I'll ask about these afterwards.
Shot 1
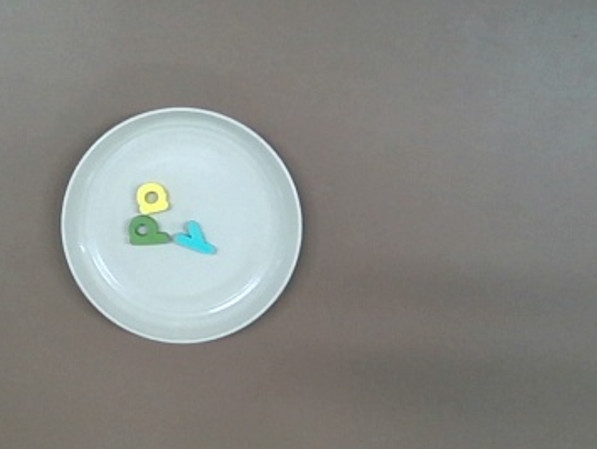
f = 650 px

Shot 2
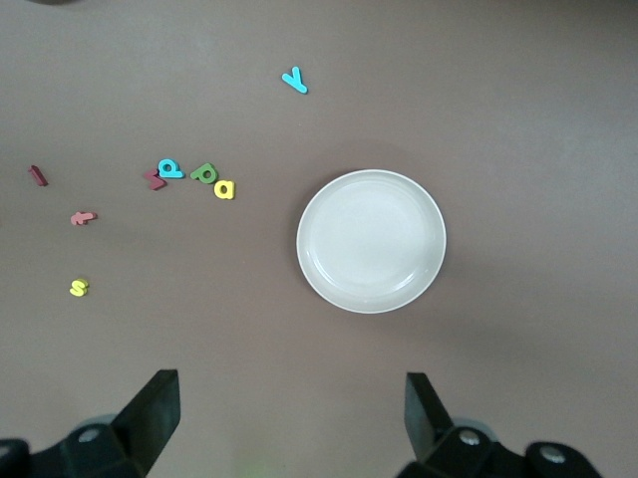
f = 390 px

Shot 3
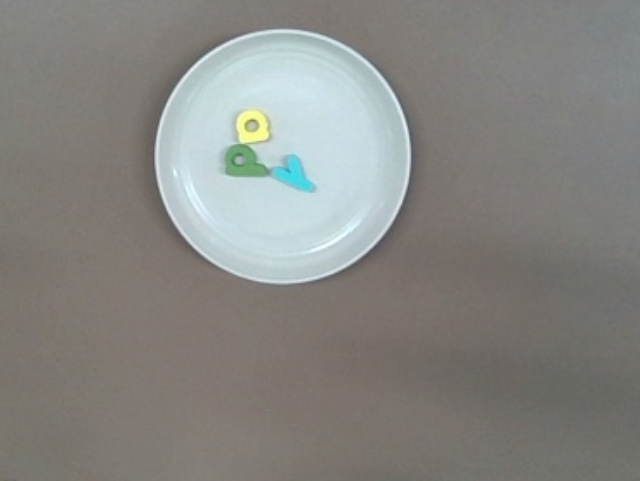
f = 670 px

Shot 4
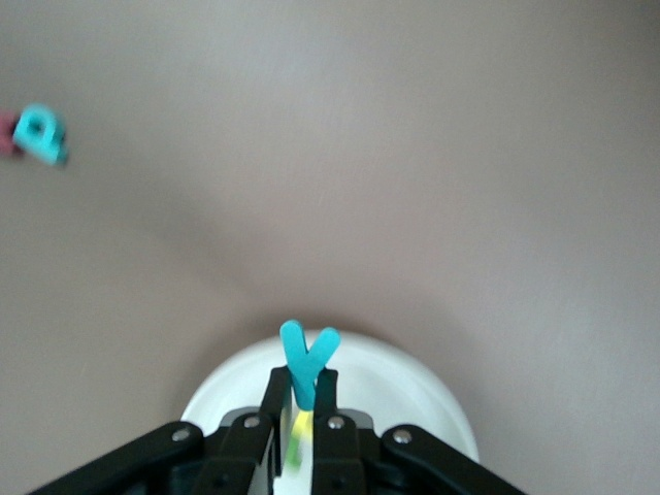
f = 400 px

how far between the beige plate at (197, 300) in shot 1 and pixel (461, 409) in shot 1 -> My estimate is 26.9 centimetres.
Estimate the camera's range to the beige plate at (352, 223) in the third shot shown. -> It's roughly 55.4 centimetres from the lens.
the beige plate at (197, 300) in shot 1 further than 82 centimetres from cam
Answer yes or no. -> no
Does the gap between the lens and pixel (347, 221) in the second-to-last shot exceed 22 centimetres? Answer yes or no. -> yes
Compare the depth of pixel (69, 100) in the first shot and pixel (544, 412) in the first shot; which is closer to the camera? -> That's pixel (69, 100) in the first shot.
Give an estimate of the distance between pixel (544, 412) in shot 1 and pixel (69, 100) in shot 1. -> Roughly 51.7 centimetres in a straight line.
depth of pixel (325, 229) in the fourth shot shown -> It's 26.0 centimetres away.
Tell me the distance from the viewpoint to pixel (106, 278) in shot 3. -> The depth is 57.2 centimetres.
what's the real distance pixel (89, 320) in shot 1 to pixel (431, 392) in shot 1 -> Somewhere around 32.0 centimetres.
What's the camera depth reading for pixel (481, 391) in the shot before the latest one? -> I'd estimate 60.8 centimetres.
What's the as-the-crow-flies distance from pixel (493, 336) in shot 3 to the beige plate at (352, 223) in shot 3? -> approx 16.2 centimetres
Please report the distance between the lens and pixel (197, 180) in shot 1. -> It's about 54.6 centimetres away.
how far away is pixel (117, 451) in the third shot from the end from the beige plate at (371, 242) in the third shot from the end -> Around 45.2 centimetres.
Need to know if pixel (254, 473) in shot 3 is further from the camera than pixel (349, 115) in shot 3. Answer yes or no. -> yes
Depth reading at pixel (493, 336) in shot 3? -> 59.3 centimetres or so.
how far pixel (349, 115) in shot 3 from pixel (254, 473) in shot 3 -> Approximately 34.3 centimetres.
